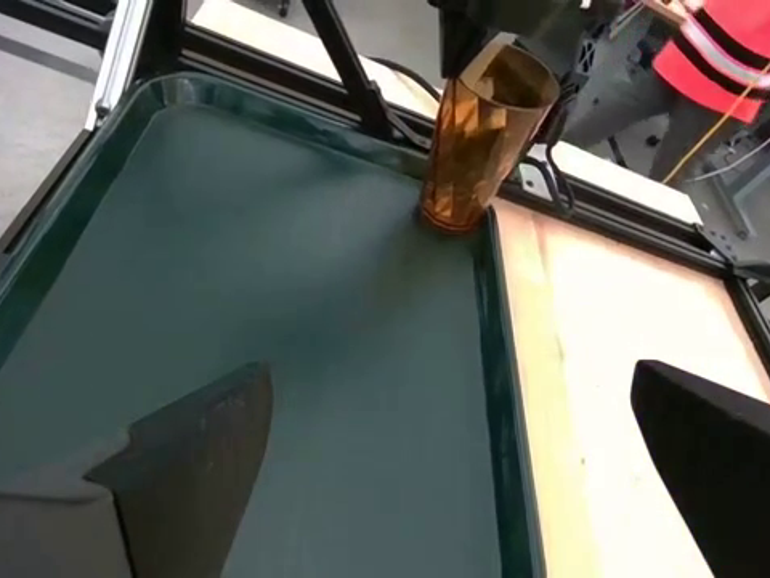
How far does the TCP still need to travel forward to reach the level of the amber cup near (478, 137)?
13.4 in
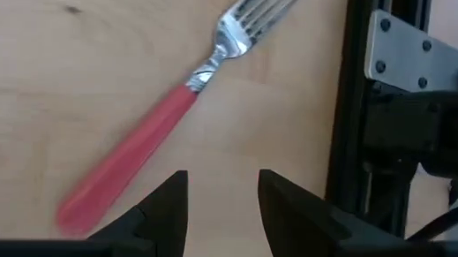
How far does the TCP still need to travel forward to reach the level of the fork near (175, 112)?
2.3 in
